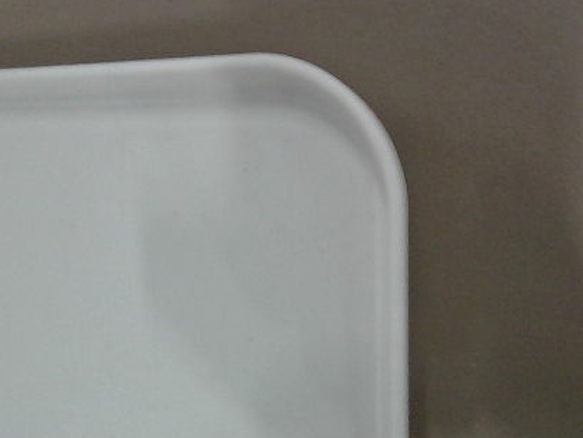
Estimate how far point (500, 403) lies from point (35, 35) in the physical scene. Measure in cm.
17.2 cm
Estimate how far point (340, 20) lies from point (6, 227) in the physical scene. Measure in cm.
11.6 cm
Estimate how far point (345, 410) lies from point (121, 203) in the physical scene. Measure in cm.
8.3 cm
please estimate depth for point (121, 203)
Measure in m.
0.187 m
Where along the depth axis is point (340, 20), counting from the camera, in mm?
164 mm
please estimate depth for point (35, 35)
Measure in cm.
20.4 cm
